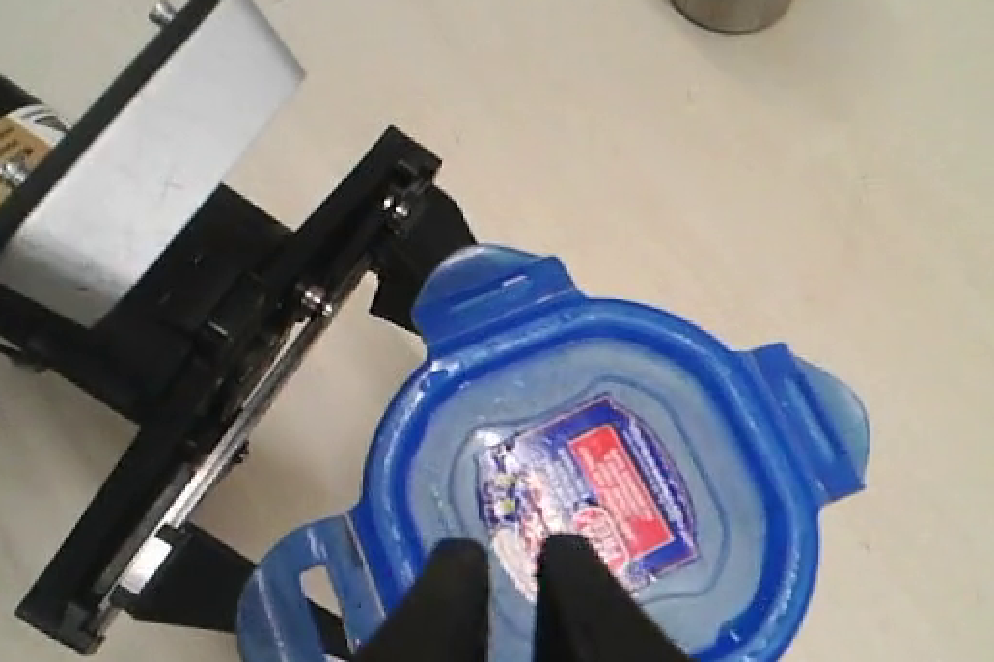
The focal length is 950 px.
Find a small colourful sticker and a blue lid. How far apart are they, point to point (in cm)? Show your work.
Small colourful sticker: at (593, 475), depth ≈ 18.6 cm
Blue lid: at (558, 412), depth ≈ 19.2 cm
Offset in the image plane ≈ 1.4 cm
Depth offset = 19.2 - 18.6 = 0.6 cm
Distance = √(offset in the image plane² + depth offset²) = √(1.4² + 0.6²) = 1.5 cm
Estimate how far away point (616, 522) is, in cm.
18.2
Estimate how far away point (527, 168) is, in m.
0.421
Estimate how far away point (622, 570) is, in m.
0.179
